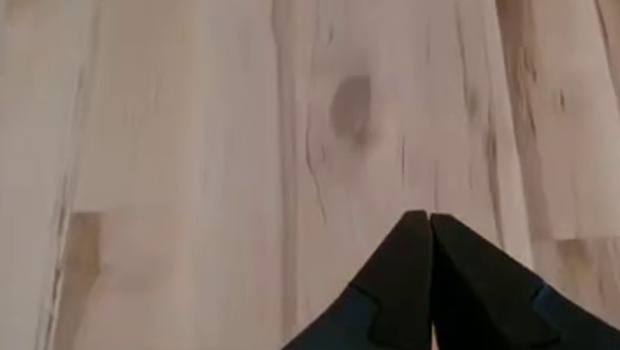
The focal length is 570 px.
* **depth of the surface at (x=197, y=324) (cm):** 21.6
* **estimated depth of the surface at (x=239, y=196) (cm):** 22.8
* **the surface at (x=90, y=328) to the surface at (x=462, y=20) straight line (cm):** 19.1
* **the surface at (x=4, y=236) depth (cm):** 23.5
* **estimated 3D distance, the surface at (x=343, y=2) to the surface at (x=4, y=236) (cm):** 16.5
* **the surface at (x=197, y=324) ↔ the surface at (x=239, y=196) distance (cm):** 4.9
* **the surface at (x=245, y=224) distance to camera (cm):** 22.5
